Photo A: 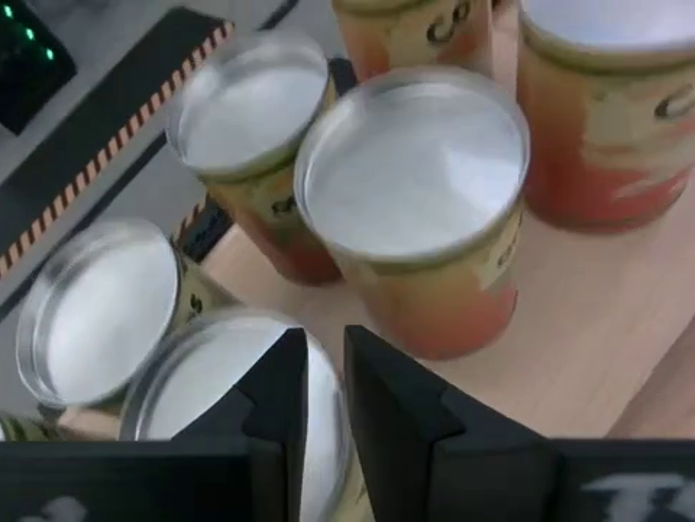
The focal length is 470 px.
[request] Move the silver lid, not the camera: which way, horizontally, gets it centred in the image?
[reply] right
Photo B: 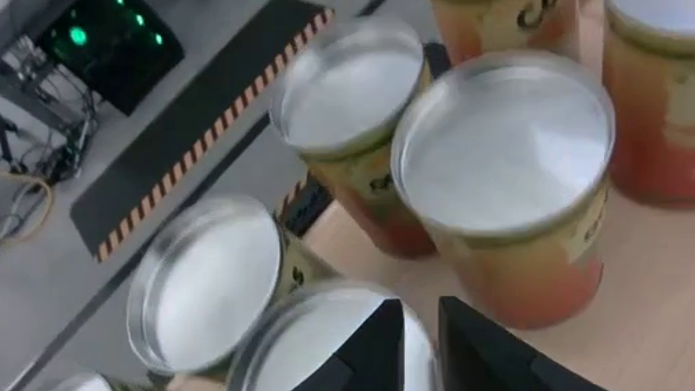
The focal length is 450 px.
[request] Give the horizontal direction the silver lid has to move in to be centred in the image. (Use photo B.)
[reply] right
